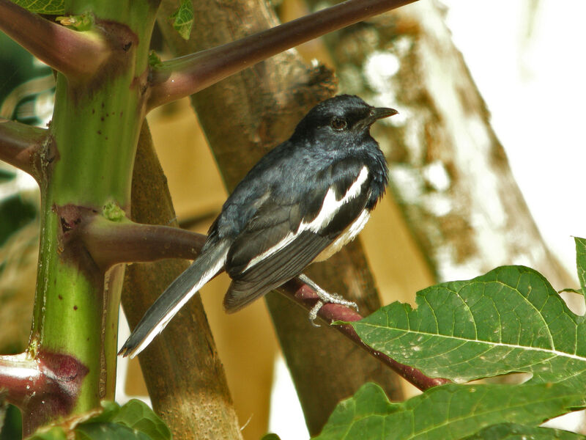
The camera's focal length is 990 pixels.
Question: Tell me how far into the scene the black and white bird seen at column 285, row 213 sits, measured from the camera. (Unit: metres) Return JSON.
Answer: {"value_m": 0.502}

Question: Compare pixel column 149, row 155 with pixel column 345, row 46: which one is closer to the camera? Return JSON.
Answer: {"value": "pixel column 149, row 155"}

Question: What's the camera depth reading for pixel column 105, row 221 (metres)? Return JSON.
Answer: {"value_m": 0.338}

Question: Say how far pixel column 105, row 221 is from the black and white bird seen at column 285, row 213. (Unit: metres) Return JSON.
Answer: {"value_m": 0.175}

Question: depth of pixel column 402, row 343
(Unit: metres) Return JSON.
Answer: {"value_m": 0.308}

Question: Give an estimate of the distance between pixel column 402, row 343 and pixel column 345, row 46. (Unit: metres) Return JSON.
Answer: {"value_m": 0.385}

